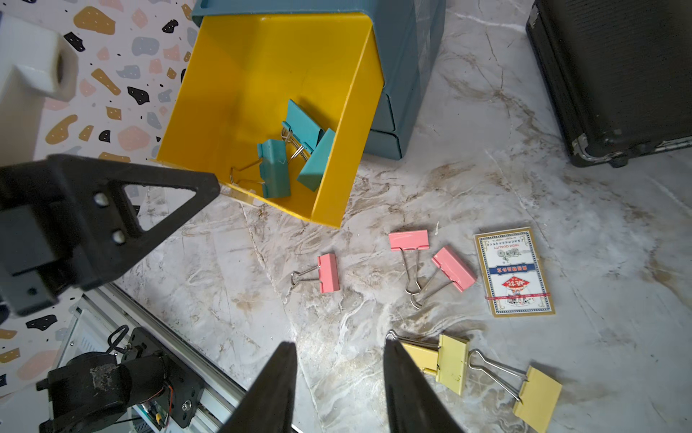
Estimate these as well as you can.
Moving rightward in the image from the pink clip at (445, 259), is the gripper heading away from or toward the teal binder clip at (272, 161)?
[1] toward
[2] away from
2
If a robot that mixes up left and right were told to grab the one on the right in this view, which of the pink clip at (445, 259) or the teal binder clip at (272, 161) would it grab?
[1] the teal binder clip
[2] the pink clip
1
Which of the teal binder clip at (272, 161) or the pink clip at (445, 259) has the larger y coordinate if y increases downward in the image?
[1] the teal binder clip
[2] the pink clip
2
